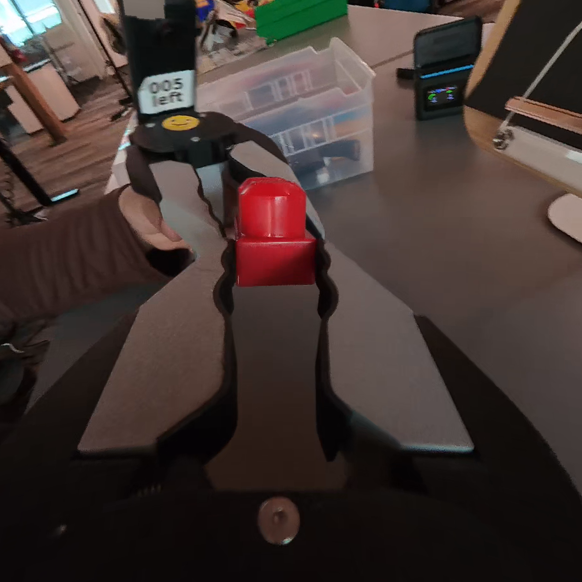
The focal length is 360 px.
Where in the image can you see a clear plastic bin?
(312, 109)

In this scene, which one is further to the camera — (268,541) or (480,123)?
(480,123)

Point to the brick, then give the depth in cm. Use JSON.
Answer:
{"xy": [273, 242], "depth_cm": 13.2}

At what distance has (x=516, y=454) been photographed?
66 mm

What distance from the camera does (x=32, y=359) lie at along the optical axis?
1512mm

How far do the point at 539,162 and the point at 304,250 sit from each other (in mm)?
151

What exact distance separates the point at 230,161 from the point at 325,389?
0.644ft

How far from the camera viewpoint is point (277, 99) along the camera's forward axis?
518 millimetres

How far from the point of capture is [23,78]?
390.0 cm

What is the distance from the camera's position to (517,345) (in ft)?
0.738

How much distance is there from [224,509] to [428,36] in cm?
54.2

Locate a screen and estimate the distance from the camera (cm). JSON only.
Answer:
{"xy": [442, 82], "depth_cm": 41.5}

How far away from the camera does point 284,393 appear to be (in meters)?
0.244

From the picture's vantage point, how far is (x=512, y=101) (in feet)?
0.742

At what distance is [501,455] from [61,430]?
79mm

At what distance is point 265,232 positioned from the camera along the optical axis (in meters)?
0.134

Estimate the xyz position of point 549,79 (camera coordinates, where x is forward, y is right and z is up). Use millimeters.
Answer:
(206, 148, 123)

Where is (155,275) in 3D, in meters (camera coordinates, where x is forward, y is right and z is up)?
(0.362, -0.142, 0.017)
